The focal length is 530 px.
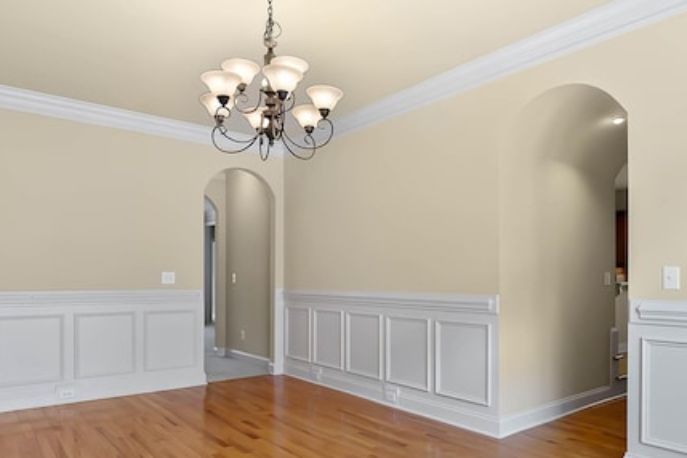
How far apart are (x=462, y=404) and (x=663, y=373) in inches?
63.6

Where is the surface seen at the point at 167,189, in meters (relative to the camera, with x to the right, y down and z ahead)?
(-1.84, -0.40, 5.88)

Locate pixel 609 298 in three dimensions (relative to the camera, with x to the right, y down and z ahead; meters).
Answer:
(2.57, 0.67, 4.89)

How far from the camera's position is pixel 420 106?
15.2ft

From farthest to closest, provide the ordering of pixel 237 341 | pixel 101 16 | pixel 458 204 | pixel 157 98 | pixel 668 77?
pixel 237 341
pixel 157 98
pixel 458 204
pixel 101 16
pixel 668 77

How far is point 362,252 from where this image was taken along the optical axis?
5.22m

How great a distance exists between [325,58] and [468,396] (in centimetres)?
278

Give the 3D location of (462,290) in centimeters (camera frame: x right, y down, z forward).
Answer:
(95, 49, 414)

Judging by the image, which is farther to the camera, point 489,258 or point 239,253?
point 239,253

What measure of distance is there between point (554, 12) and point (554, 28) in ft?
0.66

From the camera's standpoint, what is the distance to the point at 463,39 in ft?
12.0

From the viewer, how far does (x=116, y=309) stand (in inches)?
216

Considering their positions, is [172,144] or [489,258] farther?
[172,144]

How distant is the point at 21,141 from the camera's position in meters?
5.17

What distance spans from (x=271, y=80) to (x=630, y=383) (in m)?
2.70

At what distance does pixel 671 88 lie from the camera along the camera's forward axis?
2913mm

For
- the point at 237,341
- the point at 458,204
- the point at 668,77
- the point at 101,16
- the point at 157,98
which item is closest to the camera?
the point at 668,77

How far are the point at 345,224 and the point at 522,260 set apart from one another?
79.6 inches

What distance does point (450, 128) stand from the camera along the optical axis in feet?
14.2

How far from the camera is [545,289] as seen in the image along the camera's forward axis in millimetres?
4199

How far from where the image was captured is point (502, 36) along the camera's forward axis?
3.59m

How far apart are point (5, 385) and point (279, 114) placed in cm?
372

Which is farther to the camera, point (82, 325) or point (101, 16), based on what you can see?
point (82, 325)
